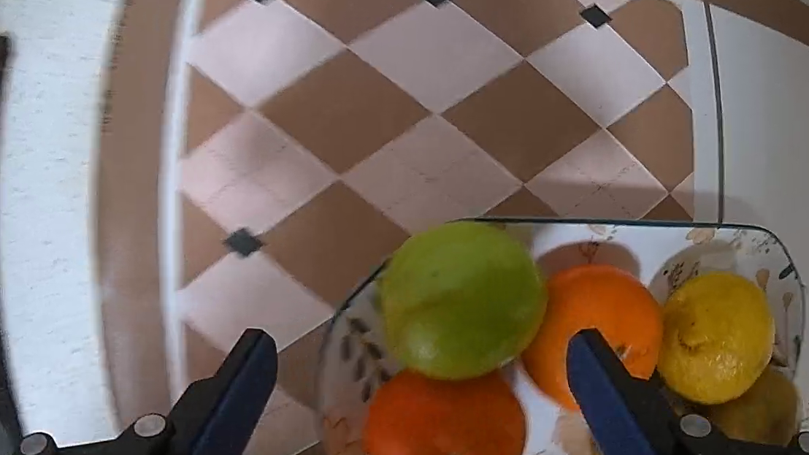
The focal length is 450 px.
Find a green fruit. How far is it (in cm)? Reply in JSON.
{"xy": [462, 291], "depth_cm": 13.0}
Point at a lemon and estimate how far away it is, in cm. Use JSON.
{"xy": [718, 320], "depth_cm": 15.2}
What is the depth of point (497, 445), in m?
0.145
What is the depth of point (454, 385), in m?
0.149
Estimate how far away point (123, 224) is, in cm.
18.1
